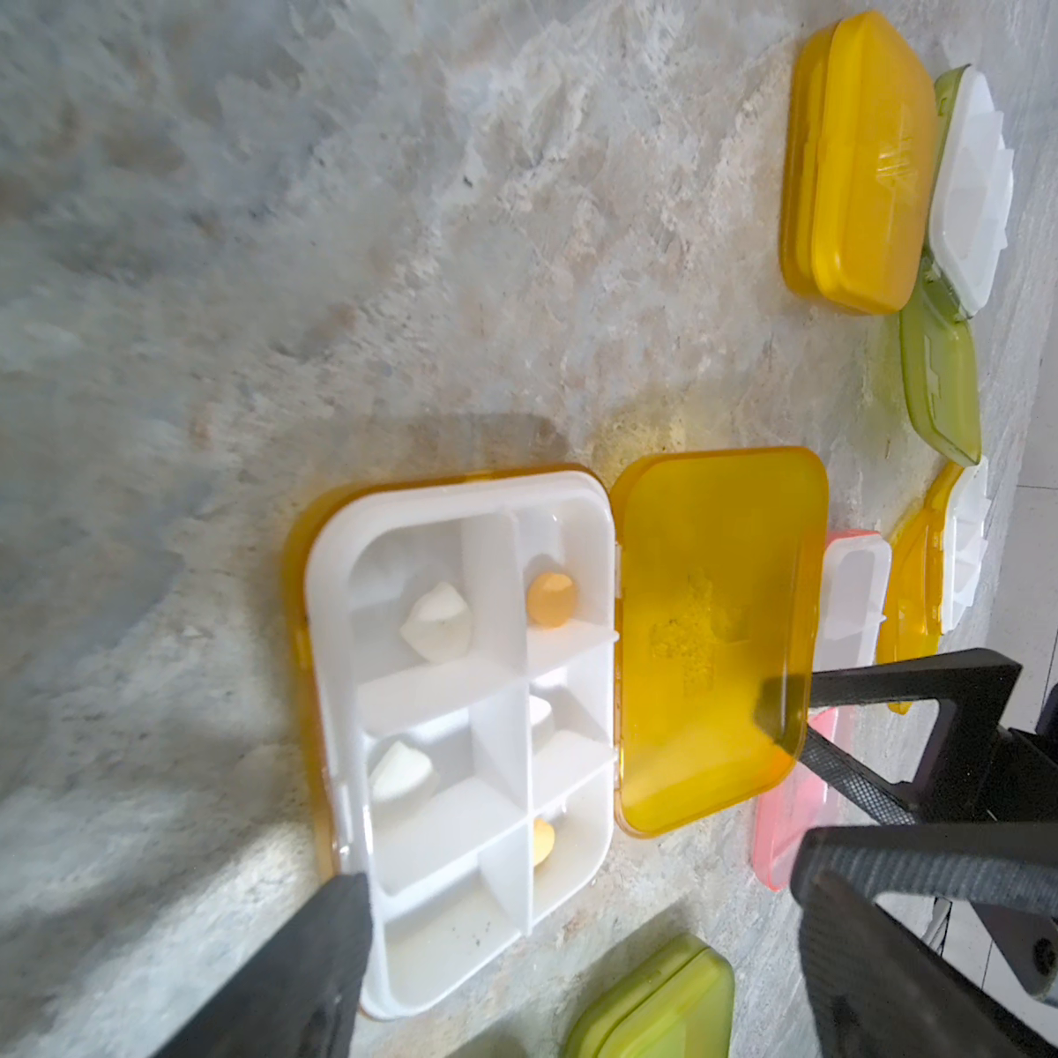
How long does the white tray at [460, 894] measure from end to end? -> 9.5 centimetres.
